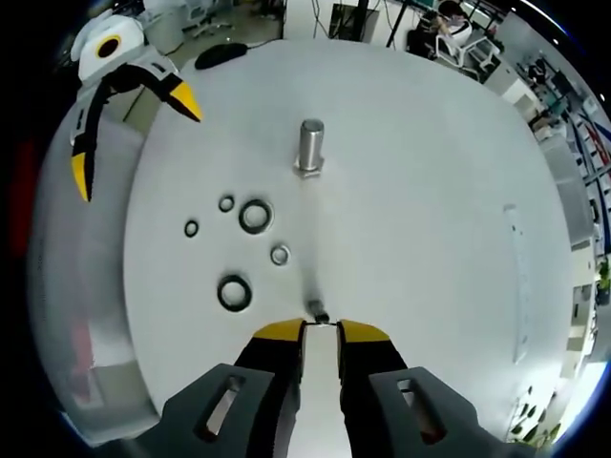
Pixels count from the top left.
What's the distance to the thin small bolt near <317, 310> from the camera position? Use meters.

~0.174 m

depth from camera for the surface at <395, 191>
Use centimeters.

~21.3 cm

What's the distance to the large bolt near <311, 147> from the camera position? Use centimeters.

~16.4 cm

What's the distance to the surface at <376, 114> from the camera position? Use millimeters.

~244 mm

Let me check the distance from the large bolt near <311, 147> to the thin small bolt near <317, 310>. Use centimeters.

~14.4 cm

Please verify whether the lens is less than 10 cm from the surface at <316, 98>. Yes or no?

no

